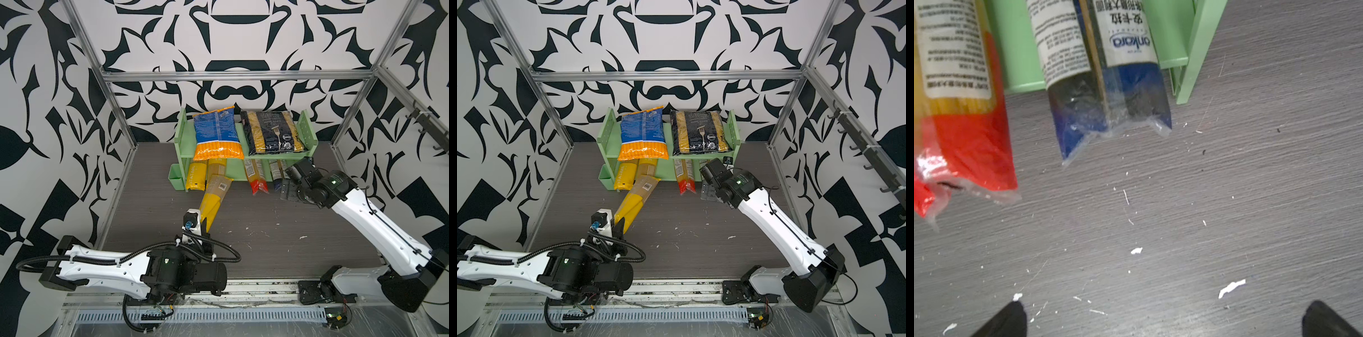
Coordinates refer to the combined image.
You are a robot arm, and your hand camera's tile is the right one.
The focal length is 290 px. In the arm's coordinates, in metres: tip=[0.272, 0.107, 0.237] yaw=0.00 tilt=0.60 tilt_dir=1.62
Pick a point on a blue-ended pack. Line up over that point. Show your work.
Blue-ended pack: at (1096, 40)
Where the gripper would land: (1171, 228)
Error right in the picture ≈ -0.046 m
Error up in the picture ≈ 0.127 m
Picture right, in the arm's axes = (cos(yaw), sin(yaw)) = (cos(0.00), sin(0.00)) = (1.000, 0.000)
Picture up, in the arm's axes = (-sin(yaw), cos(yaw)) = (0.000, 1.000)
Move = error right × picture right + error up × picture up = -0.046 × (1.000, 0.000) + 0.127 × (0.000, 1.000) = (-0.046, 0.127) m
New position = tip + move = (0.272, 0.107) + (-0.046, 0.127) = (0.226, 0.234) m
Distance to move = √((-0.046)² + 0.127²) = 0.135 m
Lined up before the move (within 0.02 m)? 0.135 ≥ 0.02, so no
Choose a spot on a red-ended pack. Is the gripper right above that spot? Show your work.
Red-ended pack: at (941, 71)
Where the gripper would land: (1171, 228)
Error right in the picture ≈ -0.135 m
Error up in the picture ≈ 0.104 m
Picture right, in the arm's axes = (cos(yaw), sin(yaw)) = (cos(0.00), sin(0.00)) = (1.000, 0.000)
Picture up, in the arm's axes = (-sin(yaw), cos(yaw)) = (0.000, 1.000)
Move = error right × picture right + error up × picture up = -0.135 × (1.000, 0.000) + 0.104 × (0.000, 1.000) = (-0.135, 0.104) m
New position = tip + move = (0.272, 0.107) + (-0.135, 0.104) = (0.137, 0.211) m
Distance to move = √((-0.135)² + 0.104²) = 0.170 m
Lined up (within 0.02 m)? 0.170 ≥ 0.02, so no
